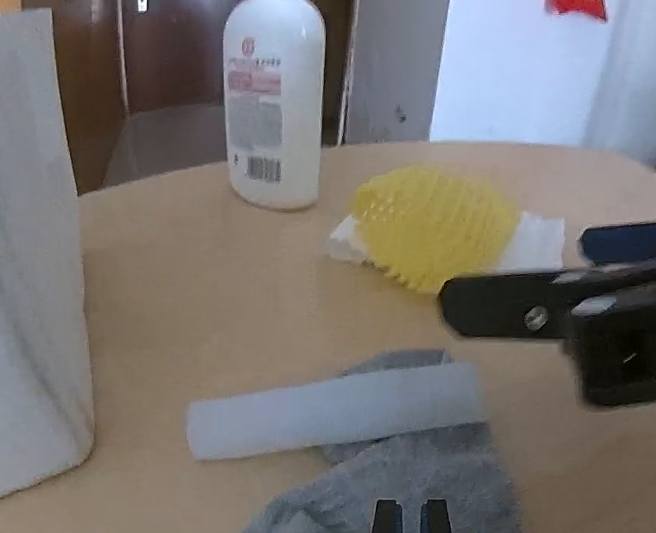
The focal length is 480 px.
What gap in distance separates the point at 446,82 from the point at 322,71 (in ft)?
4.451

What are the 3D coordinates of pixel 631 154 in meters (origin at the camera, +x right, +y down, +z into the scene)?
(1.341, -0.607, 1.863)

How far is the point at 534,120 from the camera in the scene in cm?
164.5

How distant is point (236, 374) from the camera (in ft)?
0.655

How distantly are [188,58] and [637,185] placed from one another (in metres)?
3.735

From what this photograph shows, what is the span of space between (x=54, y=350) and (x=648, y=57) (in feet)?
7.280

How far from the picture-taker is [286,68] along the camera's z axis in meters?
0.268

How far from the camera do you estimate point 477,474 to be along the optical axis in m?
0.144

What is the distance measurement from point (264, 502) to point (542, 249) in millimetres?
228

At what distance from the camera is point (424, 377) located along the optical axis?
163 mm

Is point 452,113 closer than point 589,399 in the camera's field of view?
No

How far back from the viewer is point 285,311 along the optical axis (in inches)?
9.23

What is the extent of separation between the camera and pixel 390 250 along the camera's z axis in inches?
9.27

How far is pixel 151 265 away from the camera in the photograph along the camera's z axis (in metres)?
0.276

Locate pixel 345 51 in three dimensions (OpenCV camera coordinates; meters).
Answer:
(0.052, -1.250, 2.568)

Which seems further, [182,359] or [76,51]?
[76,51]

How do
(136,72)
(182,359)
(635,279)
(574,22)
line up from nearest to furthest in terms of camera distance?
(635,279) < (182,359) < (574,22) < (136,72)

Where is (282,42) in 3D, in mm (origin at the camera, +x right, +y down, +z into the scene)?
(-31, -134, 261)

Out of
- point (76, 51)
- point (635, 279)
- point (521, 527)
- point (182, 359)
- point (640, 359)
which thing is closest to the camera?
point (640, 359)

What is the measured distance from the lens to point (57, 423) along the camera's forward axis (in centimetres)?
14.4

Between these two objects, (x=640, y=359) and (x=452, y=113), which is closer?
(x=640, y=359)

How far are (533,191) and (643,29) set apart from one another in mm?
1818

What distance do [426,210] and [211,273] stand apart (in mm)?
121
